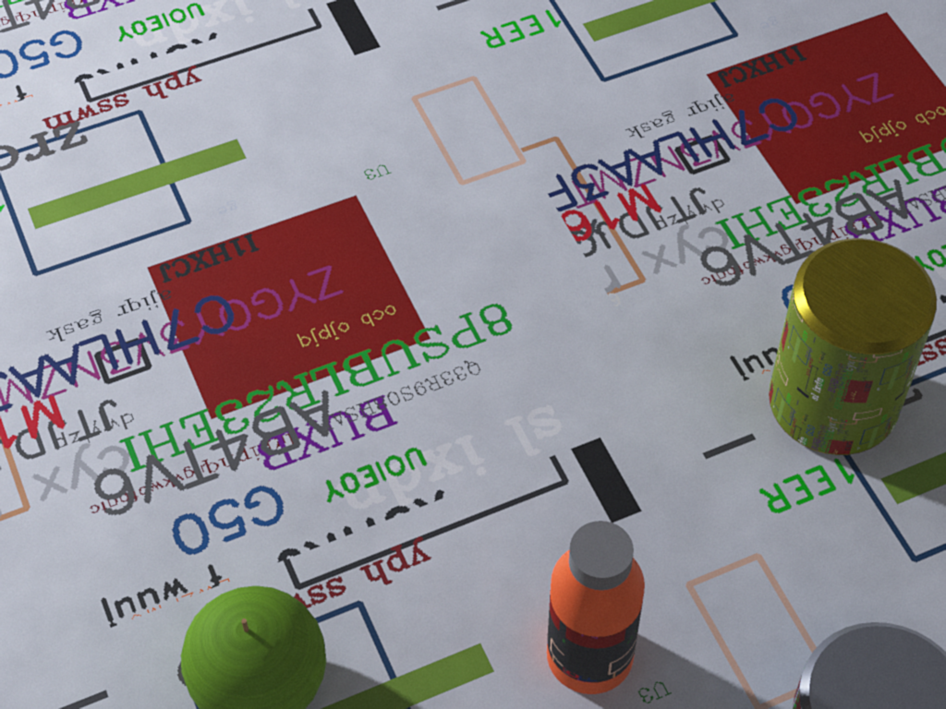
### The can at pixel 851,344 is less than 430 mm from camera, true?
No.

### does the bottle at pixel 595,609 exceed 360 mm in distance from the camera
Yes.

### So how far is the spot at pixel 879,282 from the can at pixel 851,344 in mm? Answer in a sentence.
In the real scene, the spot at pixel 879,282 and the can at pixel 851,344 are separated by 42 mm, point to point.

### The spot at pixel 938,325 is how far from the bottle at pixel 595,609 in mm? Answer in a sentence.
In the real scene, the bottle at pixel 595,609 and the spot at pixel 938,325 are separated by 324 mm, point to point.

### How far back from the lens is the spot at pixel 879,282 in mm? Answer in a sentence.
By my estimate, the spot at pixel 879,282 is 930 mm from the camera.

